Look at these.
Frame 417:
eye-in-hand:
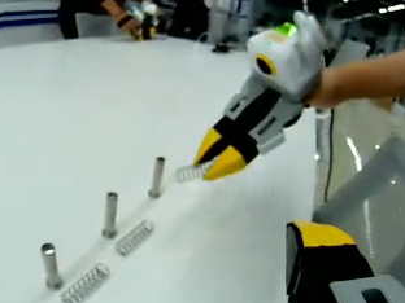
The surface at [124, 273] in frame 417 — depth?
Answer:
248 mm
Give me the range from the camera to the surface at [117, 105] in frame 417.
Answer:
589 mm
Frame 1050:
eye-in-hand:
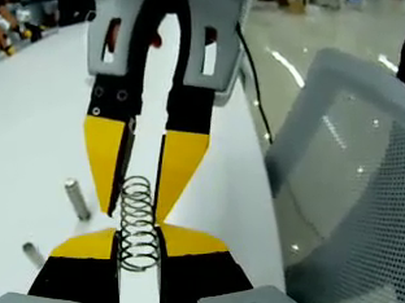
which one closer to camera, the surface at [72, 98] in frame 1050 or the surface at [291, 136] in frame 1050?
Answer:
the surface at [291, 136] in frame 1050
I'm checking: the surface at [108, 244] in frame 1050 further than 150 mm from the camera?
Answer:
no
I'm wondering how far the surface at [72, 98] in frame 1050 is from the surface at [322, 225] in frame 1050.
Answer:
542 mm
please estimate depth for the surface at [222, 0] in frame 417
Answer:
2057 mm
